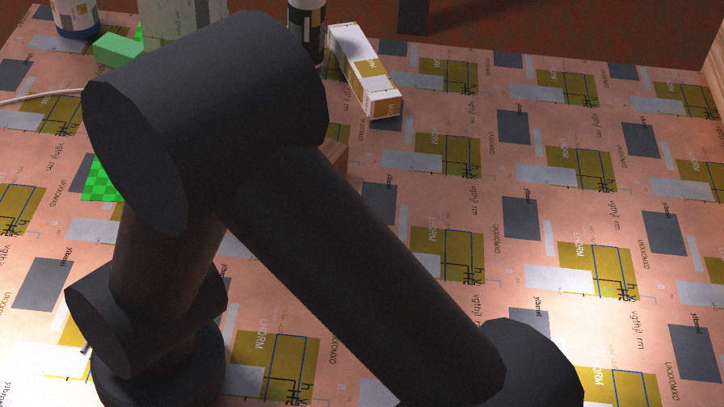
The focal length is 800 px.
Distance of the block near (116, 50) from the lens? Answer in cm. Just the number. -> 112
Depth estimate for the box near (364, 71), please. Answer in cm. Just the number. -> 112
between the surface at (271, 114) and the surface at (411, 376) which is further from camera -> surface at (411, 376)
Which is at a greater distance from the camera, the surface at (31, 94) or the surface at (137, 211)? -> surface at (31, 94)
